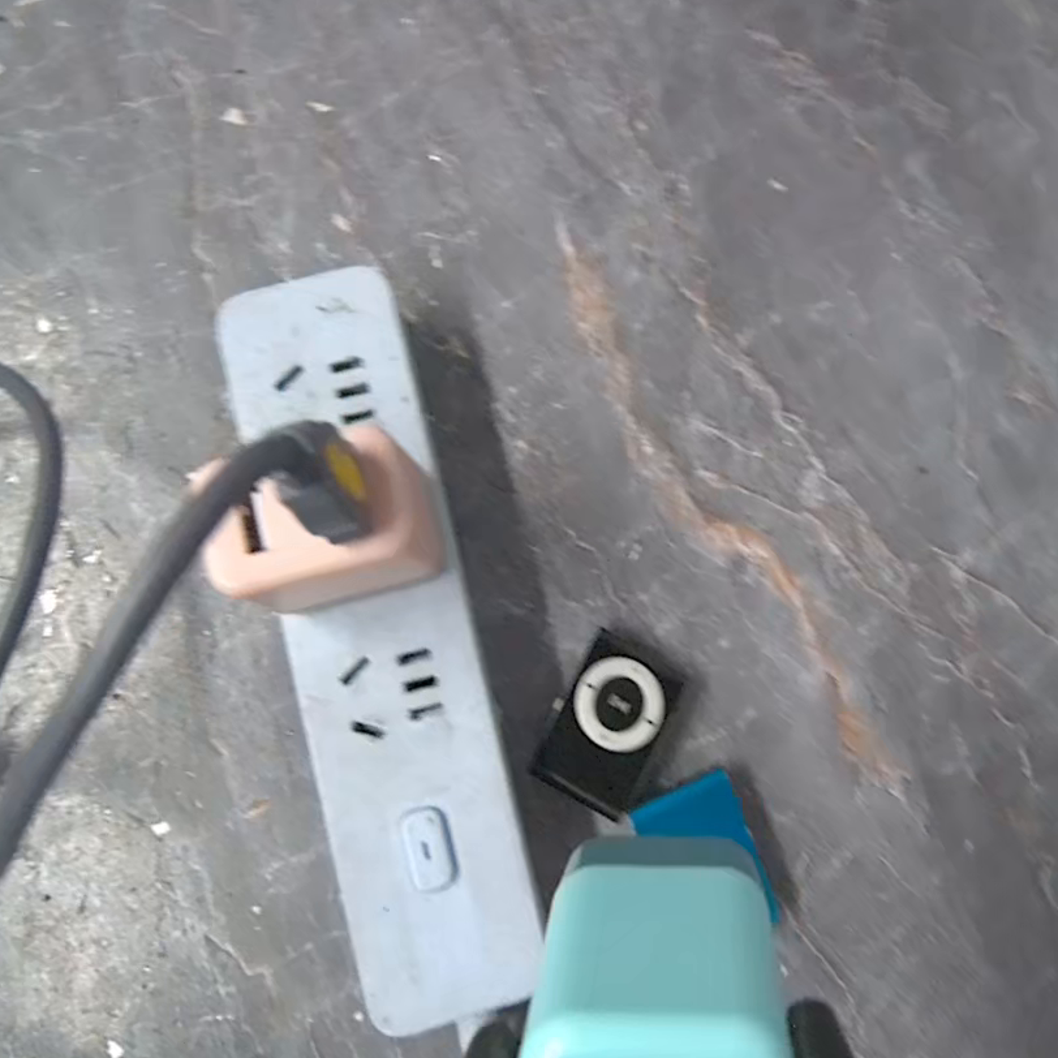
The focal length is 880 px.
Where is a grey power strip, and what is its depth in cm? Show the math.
Location: (428, 844)
Edges: (292, 670), (473, 630)
Apparent size = sqrt((473 - 292)^2 + (670 - 630)^2) = 185 px
Actual size: about 4.4 cm
Distance from the camera = focal length * actual size / apparent size = 880 * 4.4 / 185 = 20.9 cm
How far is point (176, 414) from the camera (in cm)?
24.2
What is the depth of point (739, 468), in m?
0.251
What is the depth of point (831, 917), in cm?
24.1
